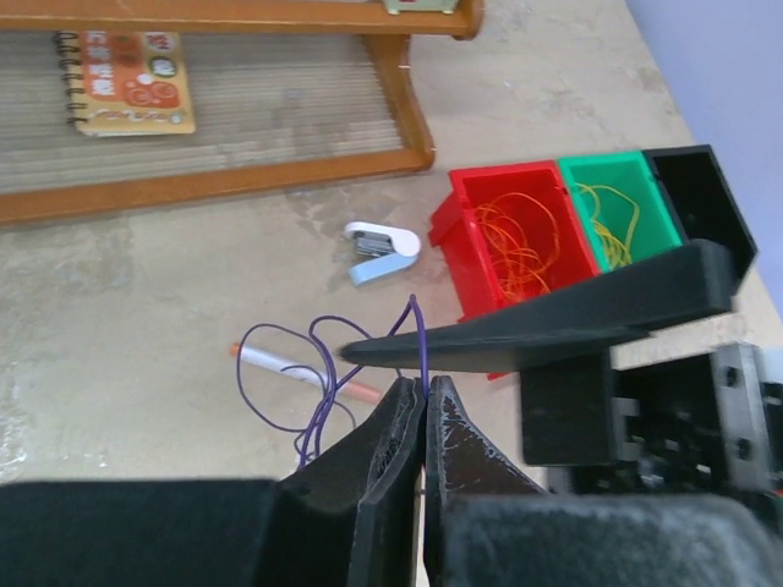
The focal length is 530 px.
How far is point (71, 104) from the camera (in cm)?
38.9
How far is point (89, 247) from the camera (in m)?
0.390
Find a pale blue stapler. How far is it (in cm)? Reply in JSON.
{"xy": [387, 243], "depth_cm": 47.1}
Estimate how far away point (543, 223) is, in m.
0.522
